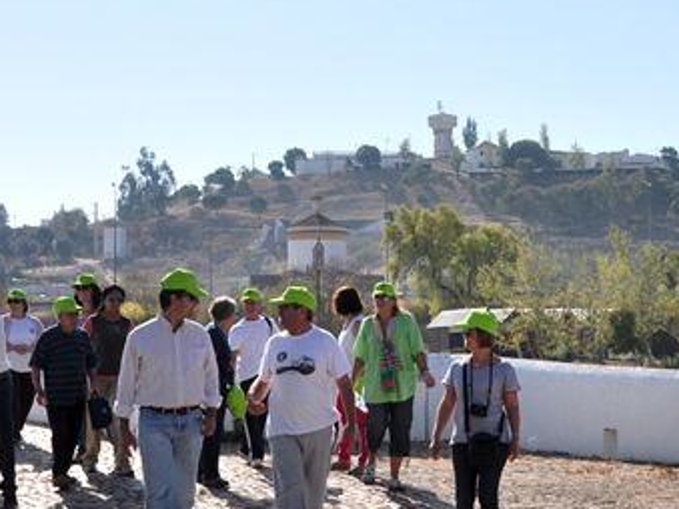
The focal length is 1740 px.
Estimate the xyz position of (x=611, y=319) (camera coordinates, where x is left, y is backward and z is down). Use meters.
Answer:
(-10.63, -67.37, 2.56)

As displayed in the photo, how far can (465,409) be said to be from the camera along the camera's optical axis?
1087cm

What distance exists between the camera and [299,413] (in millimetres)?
10321

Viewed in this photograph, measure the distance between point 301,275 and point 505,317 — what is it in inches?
348

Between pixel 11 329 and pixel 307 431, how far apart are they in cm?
651

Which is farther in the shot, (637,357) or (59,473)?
(637,357)

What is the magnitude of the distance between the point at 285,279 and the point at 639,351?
571 inches

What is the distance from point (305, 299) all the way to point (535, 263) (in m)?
64.4

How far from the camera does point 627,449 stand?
722 inches

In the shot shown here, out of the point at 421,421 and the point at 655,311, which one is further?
the point at 655,311

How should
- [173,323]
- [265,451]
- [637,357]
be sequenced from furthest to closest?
[637,357] → [265,451] → [173,323]

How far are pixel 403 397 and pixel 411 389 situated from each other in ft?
0.43

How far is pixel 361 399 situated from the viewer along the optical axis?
611 inches

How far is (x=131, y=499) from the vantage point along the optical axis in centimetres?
1384

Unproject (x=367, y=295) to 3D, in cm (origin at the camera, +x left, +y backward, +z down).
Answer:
(-119, -7329, 173)

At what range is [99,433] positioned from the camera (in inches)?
624

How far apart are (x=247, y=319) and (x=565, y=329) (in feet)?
166

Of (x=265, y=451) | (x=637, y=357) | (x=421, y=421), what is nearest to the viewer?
(x=265, y=451)

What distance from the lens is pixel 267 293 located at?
69.6 meters

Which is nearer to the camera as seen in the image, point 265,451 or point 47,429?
point 265,451

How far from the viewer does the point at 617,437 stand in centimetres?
1855

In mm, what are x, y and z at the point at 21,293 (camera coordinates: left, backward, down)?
(2958, -16593, 362)

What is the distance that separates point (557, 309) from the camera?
7085cm
